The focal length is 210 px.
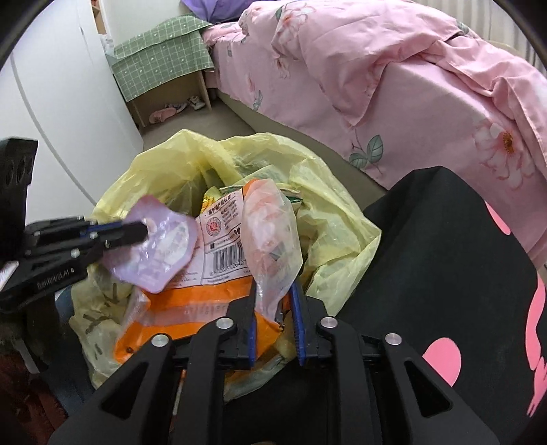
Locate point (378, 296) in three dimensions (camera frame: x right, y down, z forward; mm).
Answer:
(60, 38, 107)

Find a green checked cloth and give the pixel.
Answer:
(161, 58)

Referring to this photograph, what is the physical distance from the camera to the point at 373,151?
0.376m

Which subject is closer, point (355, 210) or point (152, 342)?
point (152, 342)

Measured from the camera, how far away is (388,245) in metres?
0.132

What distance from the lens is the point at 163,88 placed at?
1.225 m

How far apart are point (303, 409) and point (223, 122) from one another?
1.418 m

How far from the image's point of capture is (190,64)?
38.27 inches

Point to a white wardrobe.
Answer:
(68, 103)

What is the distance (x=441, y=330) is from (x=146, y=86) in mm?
1642

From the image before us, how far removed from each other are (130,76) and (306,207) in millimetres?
1514

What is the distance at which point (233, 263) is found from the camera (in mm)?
151

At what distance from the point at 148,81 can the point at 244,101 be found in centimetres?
76.0

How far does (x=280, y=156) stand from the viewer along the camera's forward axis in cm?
17.4

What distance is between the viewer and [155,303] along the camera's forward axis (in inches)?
5.72

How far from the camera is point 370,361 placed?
6.3cm

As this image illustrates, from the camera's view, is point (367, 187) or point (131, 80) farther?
point (131, 80)

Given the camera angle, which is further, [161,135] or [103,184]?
[161,135]

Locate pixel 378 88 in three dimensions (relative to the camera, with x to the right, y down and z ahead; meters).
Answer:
(0.185, -0.251, 0.277)
